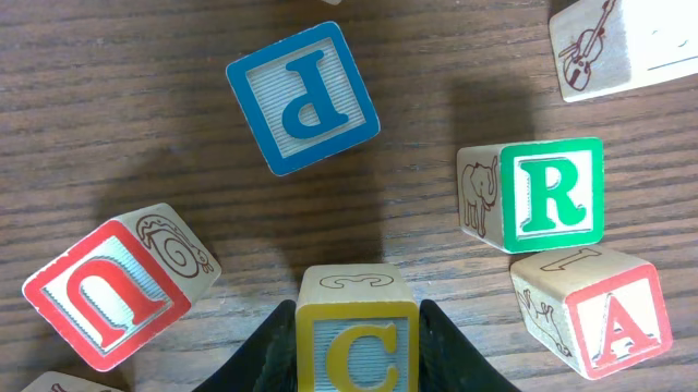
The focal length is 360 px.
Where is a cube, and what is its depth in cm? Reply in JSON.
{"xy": [529, 183], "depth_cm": 9.5}
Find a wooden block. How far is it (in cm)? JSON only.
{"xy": [357, 305], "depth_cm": 8.2}
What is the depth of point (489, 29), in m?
0.12
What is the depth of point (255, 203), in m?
0.12
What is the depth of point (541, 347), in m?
0.13
